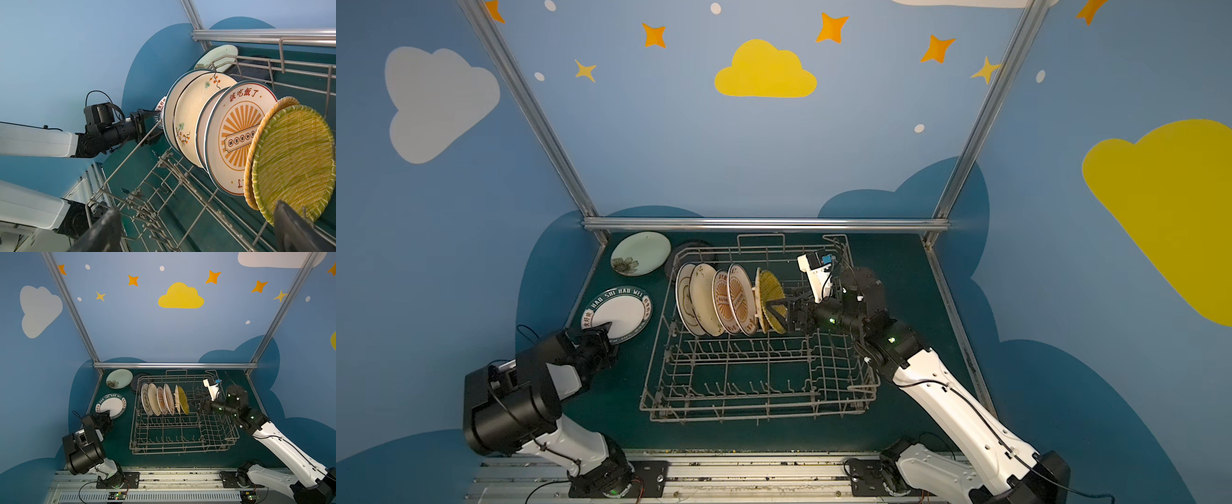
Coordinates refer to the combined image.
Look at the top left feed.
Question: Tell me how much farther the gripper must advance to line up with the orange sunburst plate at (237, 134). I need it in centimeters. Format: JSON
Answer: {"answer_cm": 20.6}

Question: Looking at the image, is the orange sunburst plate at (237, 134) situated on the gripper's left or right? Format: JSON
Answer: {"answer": "right"}

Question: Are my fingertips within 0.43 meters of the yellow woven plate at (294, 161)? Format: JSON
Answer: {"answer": true}

